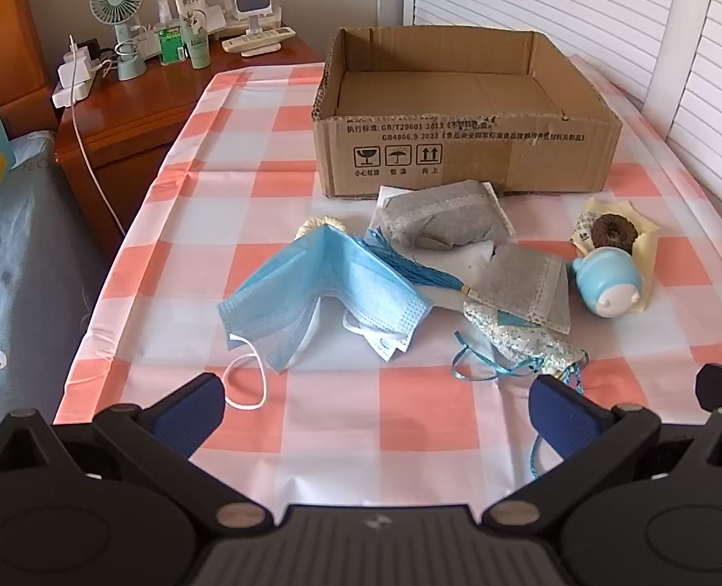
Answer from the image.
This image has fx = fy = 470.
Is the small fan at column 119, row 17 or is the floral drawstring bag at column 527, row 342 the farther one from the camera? small fan
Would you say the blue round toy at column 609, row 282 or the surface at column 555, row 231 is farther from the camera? surface at column 555, row 231
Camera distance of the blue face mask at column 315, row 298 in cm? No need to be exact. 31
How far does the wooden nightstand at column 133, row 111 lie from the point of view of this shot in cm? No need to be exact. 65
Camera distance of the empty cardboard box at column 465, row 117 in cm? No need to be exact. 33
